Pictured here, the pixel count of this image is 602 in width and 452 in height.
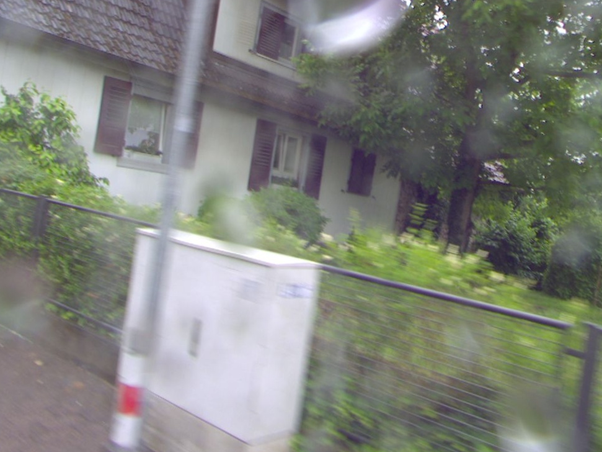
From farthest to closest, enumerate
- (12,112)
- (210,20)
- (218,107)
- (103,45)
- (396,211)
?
(396,211), (218,107), (103,45), (12,112), (210,20)

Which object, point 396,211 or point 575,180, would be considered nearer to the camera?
point 575,180

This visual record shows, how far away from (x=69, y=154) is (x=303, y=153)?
6.27 metres

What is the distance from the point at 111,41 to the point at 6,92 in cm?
194

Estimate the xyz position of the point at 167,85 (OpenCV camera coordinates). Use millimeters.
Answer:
(-2380, -2430, 11162)

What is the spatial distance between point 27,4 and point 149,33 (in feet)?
7.70

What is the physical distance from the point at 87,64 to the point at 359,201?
7.83m

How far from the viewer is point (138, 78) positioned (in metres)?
10.7

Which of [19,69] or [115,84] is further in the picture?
[115,84]

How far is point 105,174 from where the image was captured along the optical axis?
10.9 metres

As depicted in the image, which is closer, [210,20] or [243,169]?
[210,20]

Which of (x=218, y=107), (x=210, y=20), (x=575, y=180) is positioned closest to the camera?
(x=210, y=20)

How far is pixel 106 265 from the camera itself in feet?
15.6

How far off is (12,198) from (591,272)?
14894 millimetres

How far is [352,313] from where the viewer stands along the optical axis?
8201 millimetres

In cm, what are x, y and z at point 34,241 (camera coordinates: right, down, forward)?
(-230, 12, 555)

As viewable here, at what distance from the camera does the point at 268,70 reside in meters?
13.7

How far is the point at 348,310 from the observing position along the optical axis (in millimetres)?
8180

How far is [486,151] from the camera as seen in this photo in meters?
12.8

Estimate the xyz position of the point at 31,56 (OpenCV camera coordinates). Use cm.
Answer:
(-413, -251, 973)

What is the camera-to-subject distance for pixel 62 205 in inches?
221

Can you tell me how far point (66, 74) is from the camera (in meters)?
10.2

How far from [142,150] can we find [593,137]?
7670 mm
